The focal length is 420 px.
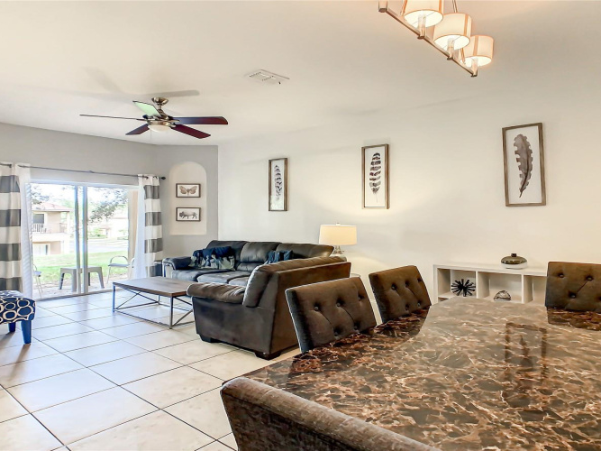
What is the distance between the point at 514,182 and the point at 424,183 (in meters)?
0.96

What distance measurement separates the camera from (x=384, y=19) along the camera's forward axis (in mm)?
2780

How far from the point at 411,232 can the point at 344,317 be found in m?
3.54

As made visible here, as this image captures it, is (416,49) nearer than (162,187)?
Yes

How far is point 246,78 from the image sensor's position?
3905mm

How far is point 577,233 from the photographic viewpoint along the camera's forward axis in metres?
3.91

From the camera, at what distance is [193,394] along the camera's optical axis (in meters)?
2.87

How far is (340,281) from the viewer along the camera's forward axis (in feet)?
5.78

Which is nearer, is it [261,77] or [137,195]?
[261,77]

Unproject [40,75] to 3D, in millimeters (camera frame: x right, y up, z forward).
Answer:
(-2376, 1368, 3790)

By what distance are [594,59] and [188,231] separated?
20.1 feet

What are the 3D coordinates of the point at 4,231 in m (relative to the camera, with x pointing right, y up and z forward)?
(-3.98, -0.08, 5.57)

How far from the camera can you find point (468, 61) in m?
2.41

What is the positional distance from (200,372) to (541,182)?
3565 mm

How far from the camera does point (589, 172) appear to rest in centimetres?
385

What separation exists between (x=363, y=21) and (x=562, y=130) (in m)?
2.40

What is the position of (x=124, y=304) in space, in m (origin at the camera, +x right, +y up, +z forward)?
(-2.48, -1.11, 5.88)

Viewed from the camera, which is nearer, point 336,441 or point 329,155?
point 336,441

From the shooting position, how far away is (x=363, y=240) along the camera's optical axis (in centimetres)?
547

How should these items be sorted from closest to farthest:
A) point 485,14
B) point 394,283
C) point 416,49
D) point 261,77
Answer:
1. point 394,283
2. point 485,14
3. point 416,49
4. point 261,77

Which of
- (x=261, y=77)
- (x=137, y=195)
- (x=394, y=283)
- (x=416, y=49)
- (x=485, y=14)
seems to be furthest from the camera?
(x=137, y=195)

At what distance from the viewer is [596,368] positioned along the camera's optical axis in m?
1.18

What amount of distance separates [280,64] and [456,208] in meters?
2.47
